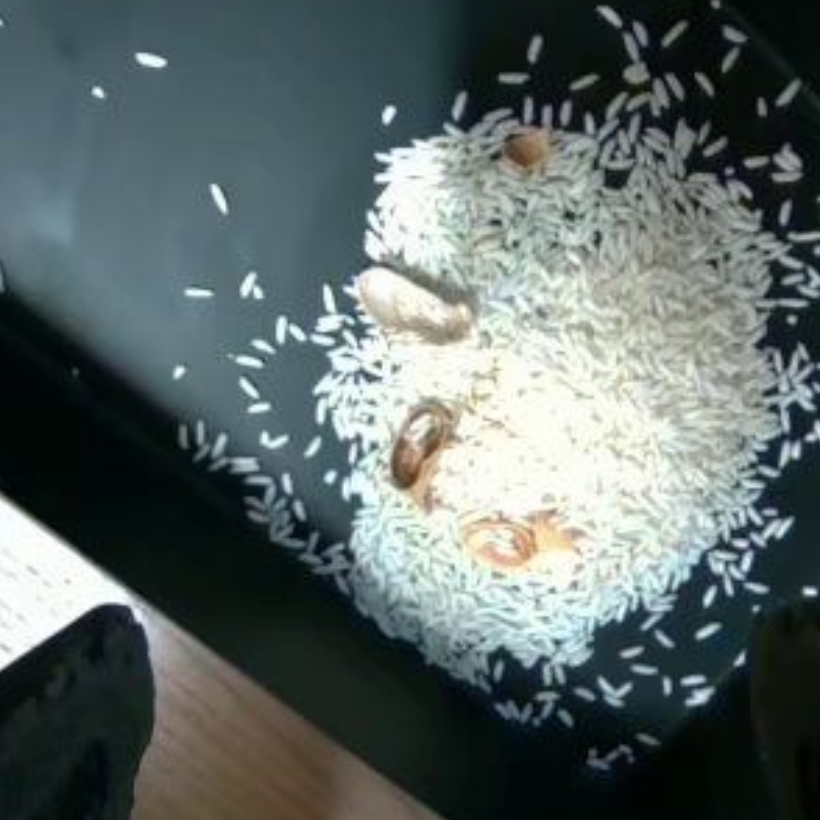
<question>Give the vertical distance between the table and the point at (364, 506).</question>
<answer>0 millimeters</answer>
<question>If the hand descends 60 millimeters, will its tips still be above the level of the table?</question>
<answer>yes</answer>
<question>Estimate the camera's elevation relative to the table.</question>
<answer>211 millimeters</answer>
